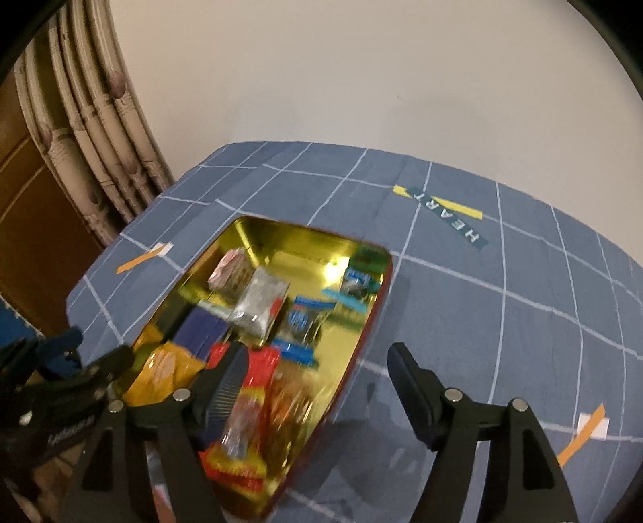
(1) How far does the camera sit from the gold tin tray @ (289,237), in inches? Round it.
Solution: Roughly 10 inches.
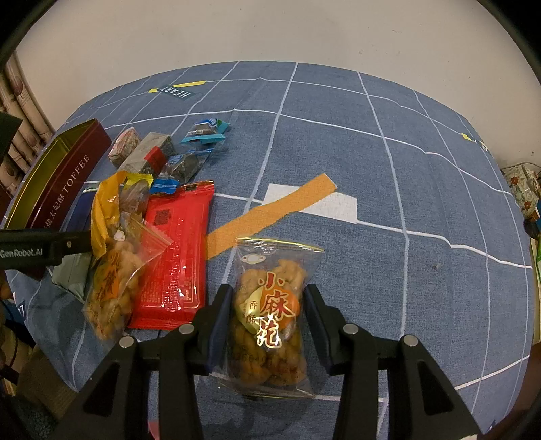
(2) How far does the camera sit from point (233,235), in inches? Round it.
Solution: Roughly 6 inches.
